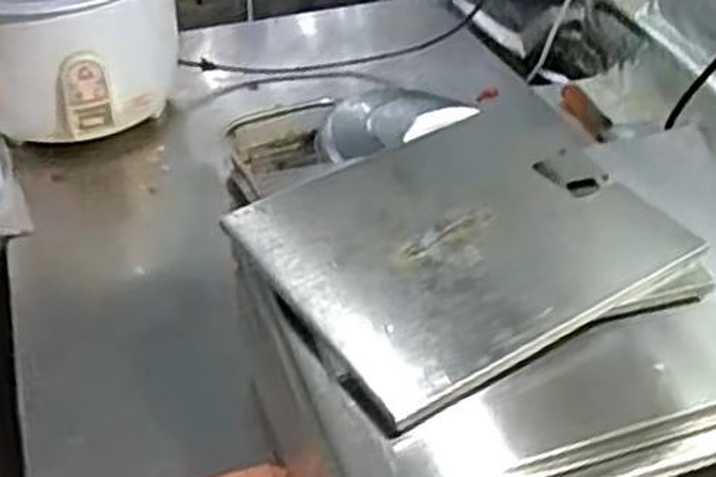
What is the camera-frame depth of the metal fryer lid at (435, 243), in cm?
78.4
